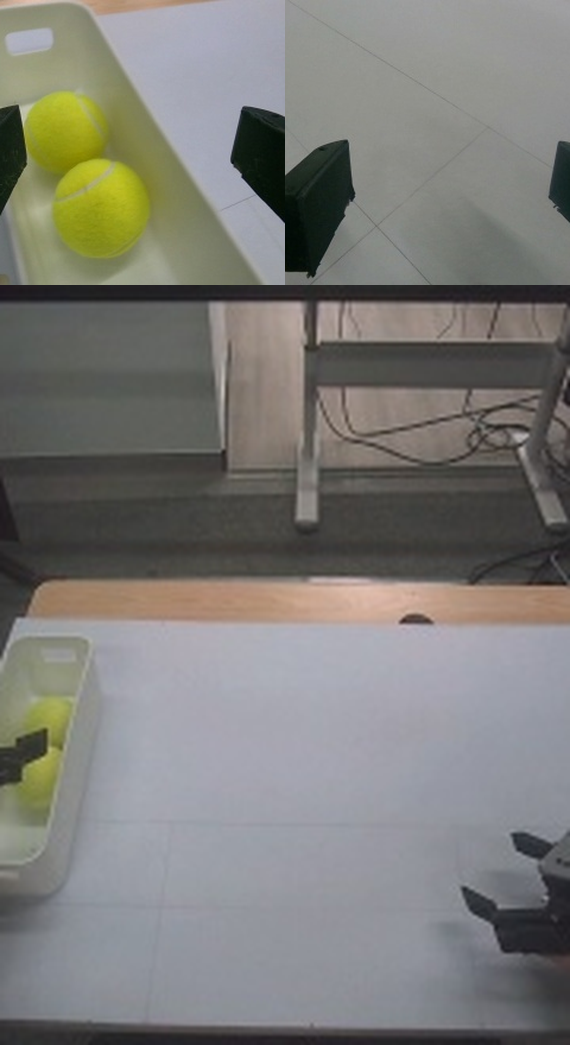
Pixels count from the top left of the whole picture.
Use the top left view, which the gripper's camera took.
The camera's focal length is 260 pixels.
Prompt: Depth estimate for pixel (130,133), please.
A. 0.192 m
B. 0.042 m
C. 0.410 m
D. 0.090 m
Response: A

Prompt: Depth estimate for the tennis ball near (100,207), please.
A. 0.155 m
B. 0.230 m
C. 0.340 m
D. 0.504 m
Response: A

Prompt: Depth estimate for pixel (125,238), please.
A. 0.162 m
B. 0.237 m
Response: A

